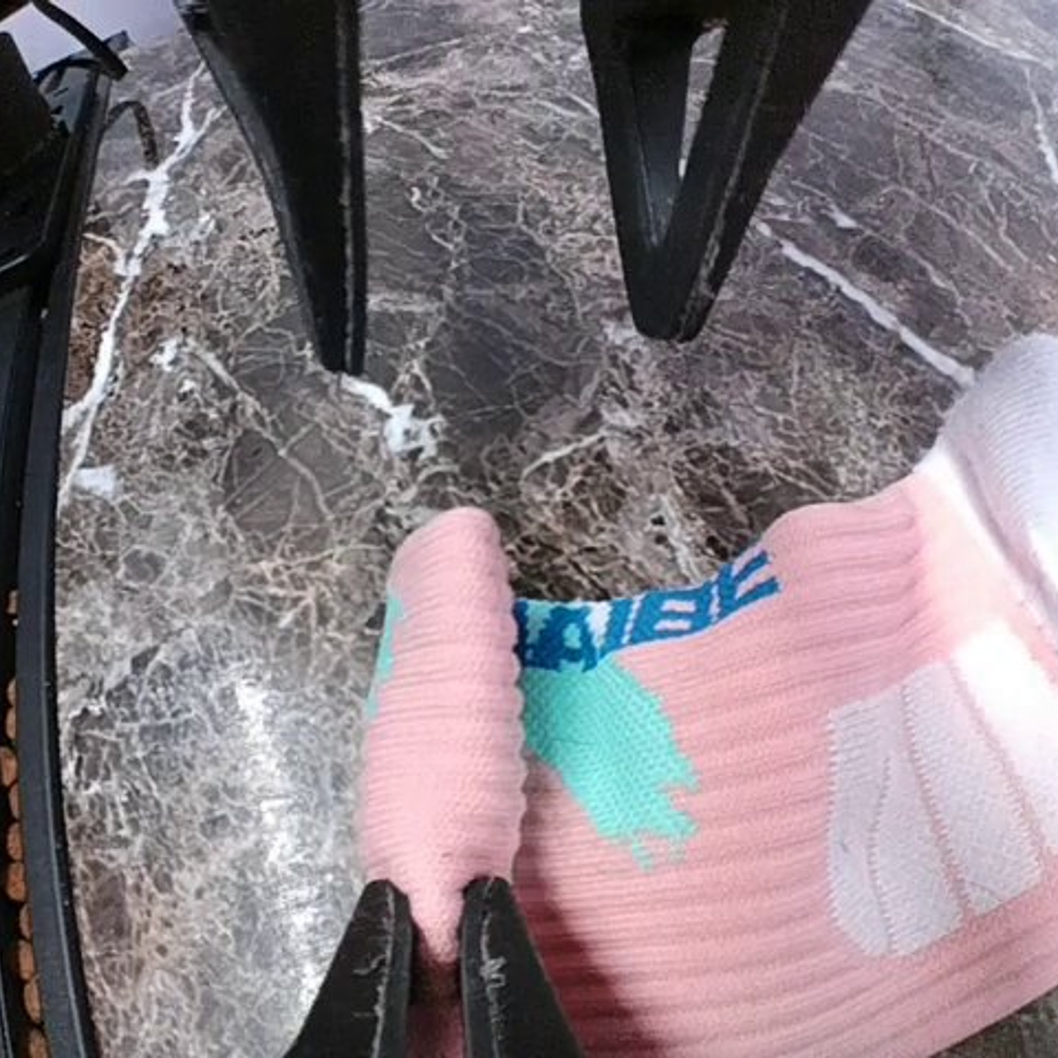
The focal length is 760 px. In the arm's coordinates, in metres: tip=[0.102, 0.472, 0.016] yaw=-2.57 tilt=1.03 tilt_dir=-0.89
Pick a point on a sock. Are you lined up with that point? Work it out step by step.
Sock: pixel (816, 803)
Going straight down, the gripper lands at: (438, 913)
Error right in the image ≈ 0.053 m
Error up in the image ≈ 0.010 m
Image right, in the arm's axes = (cos(yaw), sin(yaw)) = (cos(-2.57), sin(-2.57)) = (-0.841, -0.541)
Image up, in the arm's axes = (-sin(yaw), cos(yaw)) = (0.541, -0.841)
Move = error right × image right + error up × image up = 0.053 × (-0.841, -0.541) + 0.010 × (0.541, -0.841) = (-0.039, -0.037) m
New position = tip + move = (0.102, 0.472) + (-0.039, -0.037) = (0.063, 0.435) m
Distance to move = √((-0.039)² + (-0.037)²) = 0.054 m
Lined up (within 0.02 m)? 0.054 ≥ 0.02, so no
